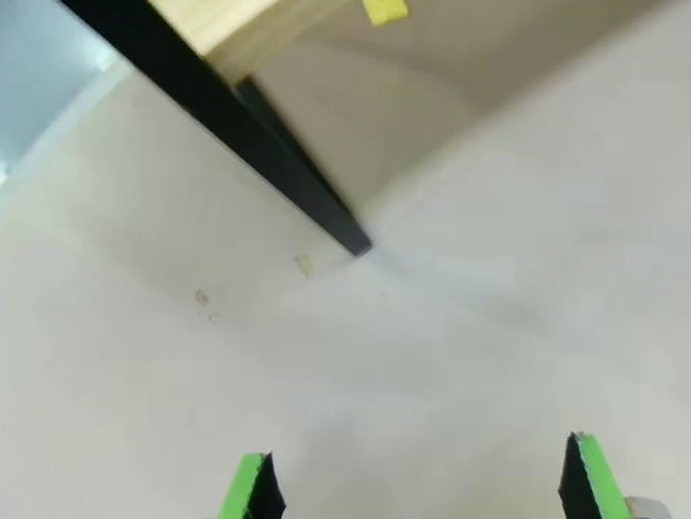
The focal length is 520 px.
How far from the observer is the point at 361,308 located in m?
0.255

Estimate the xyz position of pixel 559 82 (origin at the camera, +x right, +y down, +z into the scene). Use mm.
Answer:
(114, -98, 255)

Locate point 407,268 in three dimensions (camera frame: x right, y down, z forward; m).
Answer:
(0.030, 0.004, 0.253)

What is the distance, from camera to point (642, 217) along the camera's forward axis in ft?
0.753

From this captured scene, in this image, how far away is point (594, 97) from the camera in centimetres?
24.8

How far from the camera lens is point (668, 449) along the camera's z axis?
0.203 m

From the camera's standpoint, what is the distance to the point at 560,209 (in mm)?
241

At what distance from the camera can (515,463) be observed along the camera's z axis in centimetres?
22.1

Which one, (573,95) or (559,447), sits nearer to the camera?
(559,447)

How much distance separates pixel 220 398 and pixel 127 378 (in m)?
0.064

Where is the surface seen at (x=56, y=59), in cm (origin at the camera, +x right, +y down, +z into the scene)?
(-71.2, -50.0, 108.1)

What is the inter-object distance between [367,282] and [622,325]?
0.417ft

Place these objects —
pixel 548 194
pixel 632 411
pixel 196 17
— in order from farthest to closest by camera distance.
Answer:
pixel 548 194
pixel 632 411
pixel 196 17

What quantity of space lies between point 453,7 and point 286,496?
28.7 centimetres

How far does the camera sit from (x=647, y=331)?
8.58 inches

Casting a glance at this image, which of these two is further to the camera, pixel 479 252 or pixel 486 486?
pixel 479 252

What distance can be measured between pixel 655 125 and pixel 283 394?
0.242m

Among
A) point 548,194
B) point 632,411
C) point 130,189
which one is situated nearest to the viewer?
point 632,411

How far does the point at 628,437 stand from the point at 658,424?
1.7 cm

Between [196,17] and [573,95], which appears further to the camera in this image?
[573,95]

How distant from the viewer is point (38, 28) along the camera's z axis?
965 mm

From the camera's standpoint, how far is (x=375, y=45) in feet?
0.938

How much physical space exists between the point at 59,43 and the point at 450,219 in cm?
119.0
